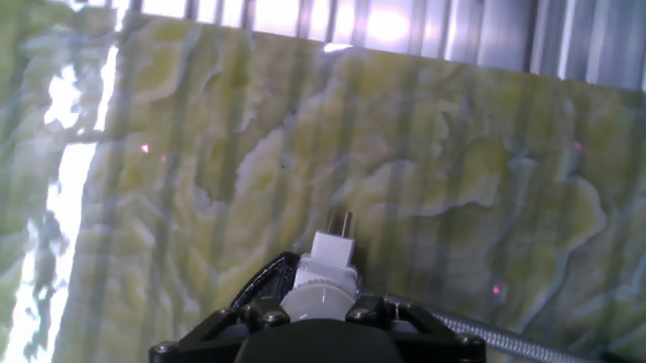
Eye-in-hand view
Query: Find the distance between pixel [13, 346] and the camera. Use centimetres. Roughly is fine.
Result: 34 cm, roughly.
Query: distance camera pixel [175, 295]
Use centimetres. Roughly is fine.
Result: The depth is 33 cm.
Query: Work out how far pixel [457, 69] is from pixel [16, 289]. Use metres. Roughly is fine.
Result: Around 0.36 m.
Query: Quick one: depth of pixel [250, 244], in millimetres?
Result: Roughly 328 mm.
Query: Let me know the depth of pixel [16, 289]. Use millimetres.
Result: Estimated at 334 mm.
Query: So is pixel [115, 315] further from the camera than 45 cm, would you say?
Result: No
